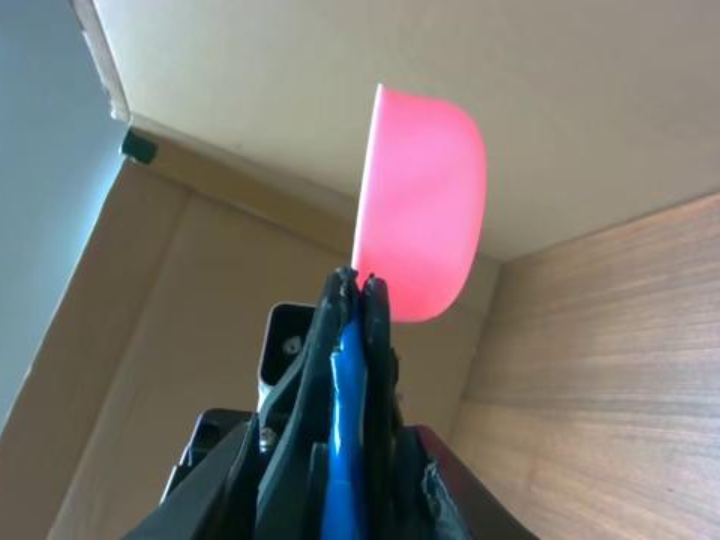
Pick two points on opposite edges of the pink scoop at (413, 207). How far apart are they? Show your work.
Real span ~ 3.4 cm
Endpoints: (361, 199), (482, 218)
Apparent span = sqrt((482 - 361)**2 + (218 - 199)**2) = 122 px
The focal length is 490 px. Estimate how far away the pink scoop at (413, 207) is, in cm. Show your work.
Distance = focal length * real span / apparent span = 490 * 3.4 / 122 = 13.7 cm
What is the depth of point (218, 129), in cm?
84.7
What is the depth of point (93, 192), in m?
2.73
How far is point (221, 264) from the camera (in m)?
0.92
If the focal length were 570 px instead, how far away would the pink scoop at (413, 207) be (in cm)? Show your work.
Distance = focal length * real span / apparent span = 570 * 3.4 / 122 = 15.9 cm
